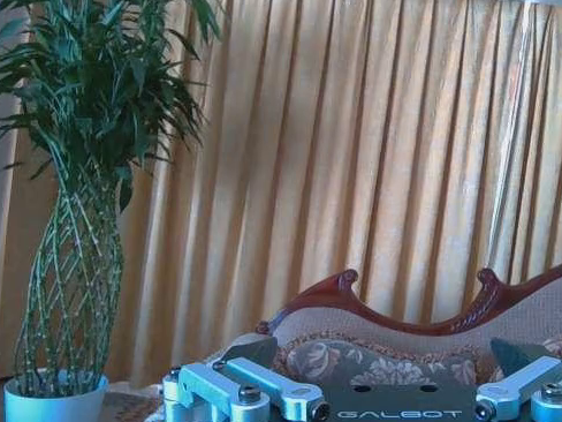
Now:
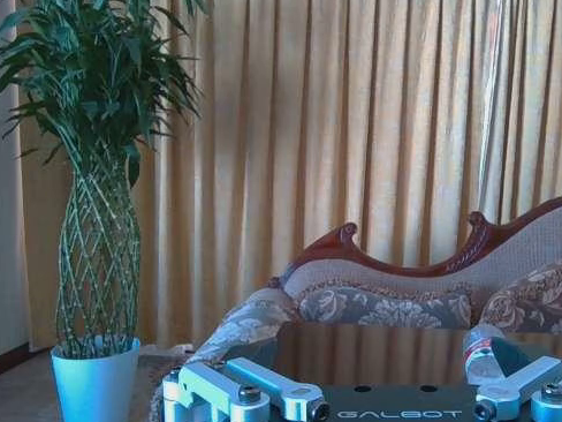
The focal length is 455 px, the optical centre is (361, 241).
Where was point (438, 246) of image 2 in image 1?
[442, 302]
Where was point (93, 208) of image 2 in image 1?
[75, 230]
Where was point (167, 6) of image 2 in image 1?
[183, 31]
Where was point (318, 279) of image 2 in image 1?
[310, 329]
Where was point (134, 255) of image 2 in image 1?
[113, 285]
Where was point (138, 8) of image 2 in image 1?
[151, 29]
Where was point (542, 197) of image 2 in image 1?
[556, 259]
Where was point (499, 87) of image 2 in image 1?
[516, 140]
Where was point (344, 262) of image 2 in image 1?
[341, 311]
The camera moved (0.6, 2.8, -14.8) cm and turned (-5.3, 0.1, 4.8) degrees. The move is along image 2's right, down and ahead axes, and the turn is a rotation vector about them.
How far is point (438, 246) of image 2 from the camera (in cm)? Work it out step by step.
In image 1: (442, 302)
Lens distortion: small
Corrected for the turn = (442, 302) rotated by (5.3, -0.1, -4.8) degrees = (444, 253)
Shift in y = 253 - 246 = 7 px, too small to triangulate
Depth ~ 254.7 cm
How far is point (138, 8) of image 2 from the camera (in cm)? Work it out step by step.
In image 1: (151, 29)
Lens distortion: small
Corrected for the turn = (151, 29) rotated by (5.3, -0.1, -4.8) degrees = (120, -5)
Shift in x = 120 - 138 = -18 px
Pixels from centre = 120 - 361 = -241 px
Depth = (focal length * move right - pixels from centre * move ahead) / shift = (455 * 0.6 - (-241) * (-14.8)) / (-18) = (273 - 3566.8) / (-18) = -3293.8 / (-18) = 183.0 cm
